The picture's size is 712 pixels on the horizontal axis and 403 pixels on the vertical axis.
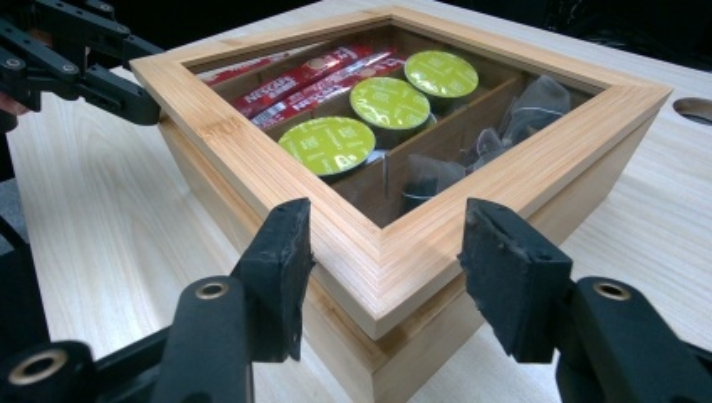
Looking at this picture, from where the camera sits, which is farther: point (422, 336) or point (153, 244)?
point (153, 244)

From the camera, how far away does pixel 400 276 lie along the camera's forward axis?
93 millimetres

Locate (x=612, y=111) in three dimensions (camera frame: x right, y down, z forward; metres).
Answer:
(0.132, -0.047, 0.185)

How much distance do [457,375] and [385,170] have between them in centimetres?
11.4

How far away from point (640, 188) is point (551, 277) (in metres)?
0.27

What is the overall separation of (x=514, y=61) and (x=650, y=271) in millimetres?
159

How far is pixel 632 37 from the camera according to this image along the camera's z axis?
6.045 feet

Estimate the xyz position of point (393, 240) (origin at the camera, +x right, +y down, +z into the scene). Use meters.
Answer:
(0.011, 0.011, 0.103)

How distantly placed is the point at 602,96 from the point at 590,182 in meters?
0.05

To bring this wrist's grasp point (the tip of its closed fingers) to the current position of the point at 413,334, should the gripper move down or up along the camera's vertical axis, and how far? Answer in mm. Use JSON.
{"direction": "down", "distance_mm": 33}

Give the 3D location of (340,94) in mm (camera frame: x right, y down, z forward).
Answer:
(-10, -73, 249)

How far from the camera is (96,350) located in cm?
20.7

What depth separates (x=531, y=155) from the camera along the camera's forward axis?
0.501 feet

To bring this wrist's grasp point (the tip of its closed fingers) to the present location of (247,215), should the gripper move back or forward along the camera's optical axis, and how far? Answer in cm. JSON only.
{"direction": "forward", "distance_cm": 5.8}

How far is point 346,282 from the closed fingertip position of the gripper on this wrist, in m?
0.03

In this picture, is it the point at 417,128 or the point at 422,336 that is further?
the point at 417,128

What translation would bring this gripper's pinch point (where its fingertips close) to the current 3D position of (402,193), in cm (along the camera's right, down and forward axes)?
(2.0, -1.3, 10.8)

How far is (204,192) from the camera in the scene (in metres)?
0.24

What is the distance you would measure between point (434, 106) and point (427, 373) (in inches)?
6.63

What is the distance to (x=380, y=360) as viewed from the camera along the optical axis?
12.1 centimetres

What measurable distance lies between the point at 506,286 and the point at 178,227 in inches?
10.02

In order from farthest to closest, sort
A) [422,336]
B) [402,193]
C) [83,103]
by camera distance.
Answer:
[83,103] → [402,193] → [422,336]

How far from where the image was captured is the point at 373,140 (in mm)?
195

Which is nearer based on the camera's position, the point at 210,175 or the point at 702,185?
the point at 210,175

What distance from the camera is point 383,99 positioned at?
0.790 ft

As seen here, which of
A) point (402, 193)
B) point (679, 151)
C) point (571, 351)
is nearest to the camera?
point (571, 351)

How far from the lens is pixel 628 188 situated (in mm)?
272
